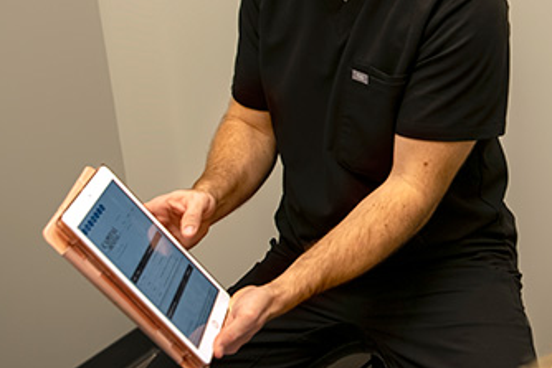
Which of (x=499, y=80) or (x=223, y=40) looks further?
(x=223, y=40)

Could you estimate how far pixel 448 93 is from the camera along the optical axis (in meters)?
1.61

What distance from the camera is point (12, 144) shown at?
2.36 m

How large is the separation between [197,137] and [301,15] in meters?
0.84

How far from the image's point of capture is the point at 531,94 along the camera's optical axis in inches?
82.1

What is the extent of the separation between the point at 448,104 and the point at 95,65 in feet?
4.08

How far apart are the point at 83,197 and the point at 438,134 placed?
623mm

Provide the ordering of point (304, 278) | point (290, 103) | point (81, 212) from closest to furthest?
point (81, 212) → point (304, 278) → point (290, 103)

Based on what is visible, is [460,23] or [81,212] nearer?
[81,212]

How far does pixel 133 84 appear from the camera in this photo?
260cm

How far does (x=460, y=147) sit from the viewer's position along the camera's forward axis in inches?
64.7

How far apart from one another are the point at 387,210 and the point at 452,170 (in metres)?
0.15

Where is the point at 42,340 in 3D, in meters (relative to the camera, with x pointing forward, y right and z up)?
(2.49, -0.57, -0.39)

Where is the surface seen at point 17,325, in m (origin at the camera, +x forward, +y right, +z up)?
(2.42, -0.61, -0.34)

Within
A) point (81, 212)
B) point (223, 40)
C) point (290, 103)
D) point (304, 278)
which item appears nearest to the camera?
point (81, 212)

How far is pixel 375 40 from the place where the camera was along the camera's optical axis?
169 cm

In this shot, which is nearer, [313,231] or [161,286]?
[161,286]

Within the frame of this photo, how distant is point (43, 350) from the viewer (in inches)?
98.3

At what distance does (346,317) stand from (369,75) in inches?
17.7

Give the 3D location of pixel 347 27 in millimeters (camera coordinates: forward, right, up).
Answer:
(1731, 132, 290)

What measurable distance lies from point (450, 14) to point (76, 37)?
1205 mm

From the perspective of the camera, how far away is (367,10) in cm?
170

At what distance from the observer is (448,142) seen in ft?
5.35
